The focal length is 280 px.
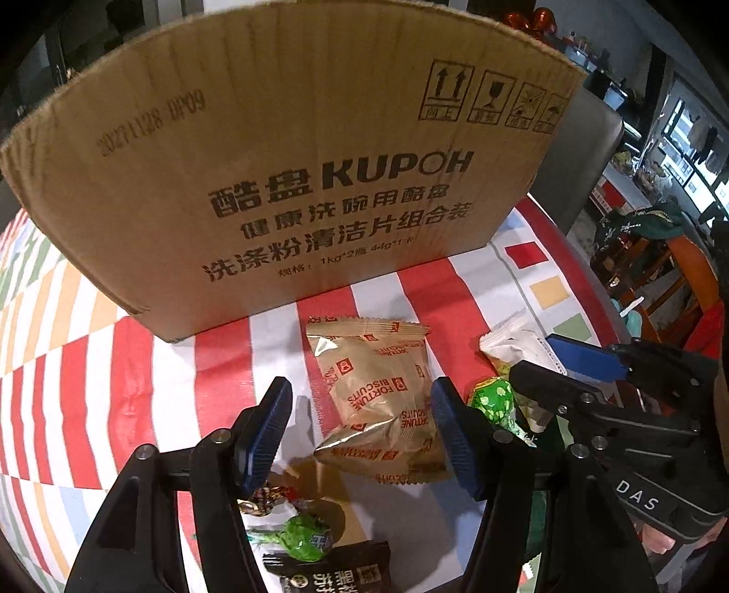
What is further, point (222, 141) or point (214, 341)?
point (214, 341)

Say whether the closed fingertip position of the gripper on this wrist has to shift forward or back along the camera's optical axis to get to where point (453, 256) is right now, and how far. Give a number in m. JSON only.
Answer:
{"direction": "forward", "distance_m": 0.057}

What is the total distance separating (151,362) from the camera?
0.138 meters

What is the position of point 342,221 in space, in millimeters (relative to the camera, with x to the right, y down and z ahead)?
(-8, -37, 113)

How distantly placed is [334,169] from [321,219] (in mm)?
25

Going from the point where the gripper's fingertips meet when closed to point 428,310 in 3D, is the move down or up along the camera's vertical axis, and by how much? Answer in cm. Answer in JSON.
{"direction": "up", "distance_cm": 3.5}

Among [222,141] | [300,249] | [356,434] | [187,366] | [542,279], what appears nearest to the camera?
[222,141]

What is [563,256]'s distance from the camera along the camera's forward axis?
20.2 centimetres

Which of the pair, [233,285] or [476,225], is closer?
[233,285]

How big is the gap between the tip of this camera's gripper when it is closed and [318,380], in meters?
0.026

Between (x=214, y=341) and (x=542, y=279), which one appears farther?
(x=542, y=279)

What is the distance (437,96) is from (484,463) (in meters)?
0.113

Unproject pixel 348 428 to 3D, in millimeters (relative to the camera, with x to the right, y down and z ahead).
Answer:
(-5, 45, 101)

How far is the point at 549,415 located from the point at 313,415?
12.5 centimetres

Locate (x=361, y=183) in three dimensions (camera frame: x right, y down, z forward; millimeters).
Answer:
(0, -47, 96)

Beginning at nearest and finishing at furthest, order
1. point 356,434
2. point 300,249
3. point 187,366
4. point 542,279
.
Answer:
point 356,434 → point 300,249 → point 187,366 → point 542,279

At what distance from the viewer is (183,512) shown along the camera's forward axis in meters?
0.101

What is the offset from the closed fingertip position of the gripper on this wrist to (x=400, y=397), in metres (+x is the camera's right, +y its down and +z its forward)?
(0.016, 0.000, -0.023)

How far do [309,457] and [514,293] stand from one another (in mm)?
169

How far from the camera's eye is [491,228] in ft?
0.549

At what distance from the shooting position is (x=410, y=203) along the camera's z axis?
117mm

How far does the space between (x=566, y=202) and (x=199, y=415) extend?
0.661 m

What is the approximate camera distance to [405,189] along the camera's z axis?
10.7 cm

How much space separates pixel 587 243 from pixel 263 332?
1.843 metres

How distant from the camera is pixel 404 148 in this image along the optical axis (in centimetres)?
8.6

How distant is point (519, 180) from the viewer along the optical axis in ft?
0.408

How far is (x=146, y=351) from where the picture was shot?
5.53 inches
